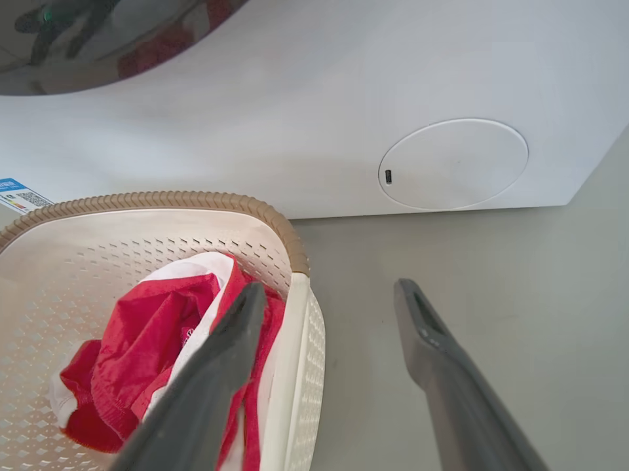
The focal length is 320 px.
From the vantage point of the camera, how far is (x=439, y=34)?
0.19 metres

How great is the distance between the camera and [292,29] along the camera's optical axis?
0.614 feet

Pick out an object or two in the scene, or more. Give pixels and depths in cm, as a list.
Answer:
- white front-loading washing machine [232,131]: 25.2 cm

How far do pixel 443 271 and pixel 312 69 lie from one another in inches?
7.70

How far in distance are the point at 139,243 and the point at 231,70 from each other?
0.16 meters

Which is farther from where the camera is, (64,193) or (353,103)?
(64,193)

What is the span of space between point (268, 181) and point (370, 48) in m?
0.14

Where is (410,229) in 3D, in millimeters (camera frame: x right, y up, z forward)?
(94, 6, 315)

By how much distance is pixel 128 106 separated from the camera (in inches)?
9.13

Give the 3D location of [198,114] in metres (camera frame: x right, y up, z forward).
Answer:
(-0.083, 0.086, 0.239)

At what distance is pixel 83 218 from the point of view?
255 mm

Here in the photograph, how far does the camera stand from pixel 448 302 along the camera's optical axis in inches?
10.71

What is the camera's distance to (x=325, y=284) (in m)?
0.31

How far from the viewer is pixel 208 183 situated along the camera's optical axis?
0.31 metres

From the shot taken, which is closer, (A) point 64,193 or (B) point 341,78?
(B) point 341,78

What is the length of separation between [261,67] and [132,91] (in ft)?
0.29

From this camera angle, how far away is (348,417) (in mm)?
253
